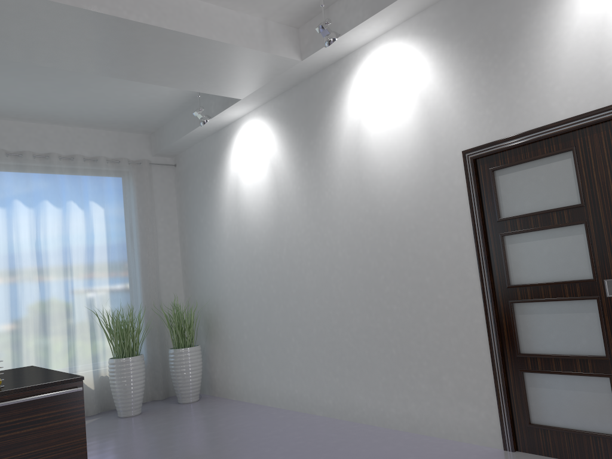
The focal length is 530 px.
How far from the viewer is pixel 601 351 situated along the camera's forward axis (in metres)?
3.10

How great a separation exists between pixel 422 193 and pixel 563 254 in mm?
1129

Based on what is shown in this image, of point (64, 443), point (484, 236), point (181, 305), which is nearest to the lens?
point (64, 443)

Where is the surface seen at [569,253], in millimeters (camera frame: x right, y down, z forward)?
(1613, 144, 3239)

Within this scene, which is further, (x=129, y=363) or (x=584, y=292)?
(x=129, y=363)

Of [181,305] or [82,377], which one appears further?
[181,305]

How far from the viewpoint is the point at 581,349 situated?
3.19m

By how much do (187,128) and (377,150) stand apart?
2901 millimetres

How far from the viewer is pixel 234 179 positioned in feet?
20.2

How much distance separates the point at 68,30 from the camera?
3.76m

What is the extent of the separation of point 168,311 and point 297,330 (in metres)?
2.48

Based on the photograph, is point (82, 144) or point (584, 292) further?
point (82, 144)

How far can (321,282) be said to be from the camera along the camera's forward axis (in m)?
4.98

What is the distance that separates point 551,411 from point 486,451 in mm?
533

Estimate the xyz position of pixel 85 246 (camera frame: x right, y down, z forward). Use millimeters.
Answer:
(-2656, 205, 6376)

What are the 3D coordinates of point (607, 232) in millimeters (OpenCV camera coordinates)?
(1739, 16, 3056)

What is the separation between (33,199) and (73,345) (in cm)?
175

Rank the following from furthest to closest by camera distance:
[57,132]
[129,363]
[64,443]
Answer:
[57,132] → [129,363] → [64,443]

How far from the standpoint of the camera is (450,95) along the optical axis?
12.6 feet

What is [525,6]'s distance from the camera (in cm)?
340

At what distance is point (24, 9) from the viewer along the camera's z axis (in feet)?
11.3

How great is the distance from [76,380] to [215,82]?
9.86ft

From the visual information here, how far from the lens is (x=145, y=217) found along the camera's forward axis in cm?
693
